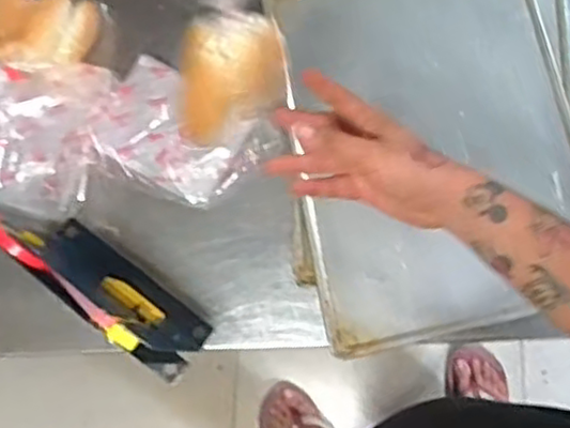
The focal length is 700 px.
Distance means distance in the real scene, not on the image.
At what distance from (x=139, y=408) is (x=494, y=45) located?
1058mm

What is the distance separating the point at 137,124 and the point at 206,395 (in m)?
0.78

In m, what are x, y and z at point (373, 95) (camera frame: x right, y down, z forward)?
(0.106, -0.139, 0.811)

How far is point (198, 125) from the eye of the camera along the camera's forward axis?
0.63m

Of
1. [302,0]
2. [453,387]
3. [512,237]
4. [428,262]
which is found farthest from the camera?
[453,387]

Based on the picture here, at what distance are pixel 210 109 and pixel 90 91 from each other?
0.965ft

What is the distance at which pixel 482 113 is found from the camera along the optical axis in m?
0.77

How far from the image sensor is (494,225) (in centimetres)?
50.3

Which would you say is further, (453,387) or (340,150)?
(453,387)

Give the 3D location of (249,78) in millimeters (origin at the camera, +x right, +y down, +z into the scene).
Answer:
(-28, -118, 617)

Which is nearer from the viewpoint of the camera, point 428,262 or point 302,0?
point 428,262

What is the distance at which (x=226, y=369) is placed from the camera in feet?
4.83

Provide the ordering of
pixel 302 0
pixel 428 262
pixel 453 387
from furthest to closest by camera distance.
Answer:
1. pixel 453 387
2. pixel 302 0
3. pixel 428 262

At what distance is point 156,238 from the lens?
83.9 cm

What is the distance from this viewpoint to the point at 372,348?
0.76 metres

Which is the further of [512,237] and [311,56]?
[311,56]

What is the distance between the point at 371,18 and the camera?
0.81 m

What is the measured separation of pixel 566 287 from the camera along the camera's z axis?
47.9 centimetres

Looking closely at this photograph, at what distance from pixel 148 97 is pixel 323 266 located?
0.28 m

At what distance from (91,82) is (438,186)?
0.50 metres

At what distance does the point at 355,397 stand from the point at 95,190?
78.9 cm

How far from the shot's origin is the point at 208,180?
0.80 metres

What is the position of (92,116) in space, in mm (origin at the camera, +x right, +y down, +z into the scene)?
(-205, -111, 824)
